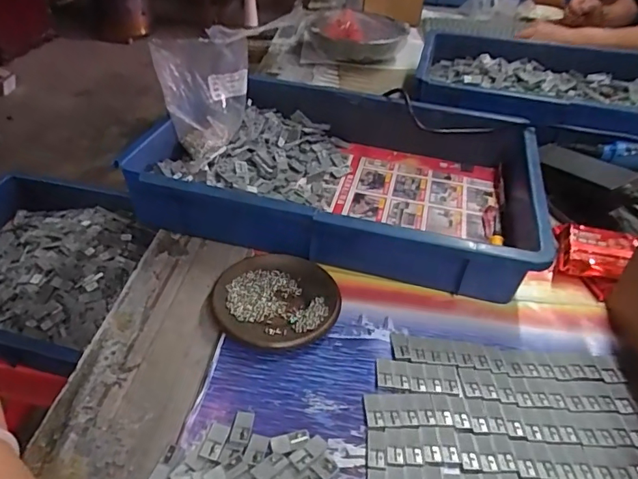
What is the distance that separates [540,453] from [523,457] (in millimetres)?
13

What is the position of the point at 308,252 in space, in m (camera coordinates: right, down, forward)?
(-0.010, 0.013, 0.486)

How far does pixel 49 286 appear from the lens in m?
0.622

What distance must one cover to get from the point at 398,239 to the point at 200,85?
0.316m

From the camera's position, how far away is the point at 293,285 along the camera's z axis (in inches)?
18.59

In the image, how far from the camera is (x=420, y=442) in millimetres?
361

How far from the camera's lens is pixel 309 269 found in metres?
0.479

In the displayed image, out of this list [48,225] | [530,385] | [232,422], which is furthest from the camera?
[48,225]

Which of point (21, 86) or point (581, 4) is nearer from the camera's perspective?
point (581, 4)

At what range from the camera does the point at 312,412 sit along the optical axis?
37.9 centimetres

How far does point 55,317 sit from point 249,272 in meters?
0.286

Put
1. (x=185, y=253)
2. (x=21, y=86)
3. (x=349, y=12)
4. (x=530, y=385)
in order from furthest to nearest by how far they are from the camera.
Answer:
(x=21, y=86), (x=349, y=12), (x=185, y=253), (x=530, y=385)

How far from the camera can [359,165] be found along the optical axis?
2.191ft

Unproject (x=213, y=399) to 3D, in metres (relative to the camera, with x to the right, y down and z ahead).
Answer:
(-0.082, 0.124, 0.379)

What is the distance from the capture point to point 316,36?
0.986 m

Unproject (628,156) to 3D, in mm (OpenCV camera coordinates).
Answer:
(426, -114, 673)

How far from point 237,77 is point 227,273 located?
0.256 metres

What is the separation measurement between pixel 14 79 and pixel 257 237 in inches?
100.81

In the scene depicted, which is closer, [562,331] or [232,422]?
[232,422]

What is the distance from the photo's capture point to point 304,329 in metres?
0.430

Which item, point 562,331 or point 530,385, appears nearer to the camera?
point 530,385

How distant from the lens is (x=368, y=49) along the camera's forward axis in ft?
3.059

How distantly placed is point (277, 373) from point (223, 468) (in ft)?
0.307
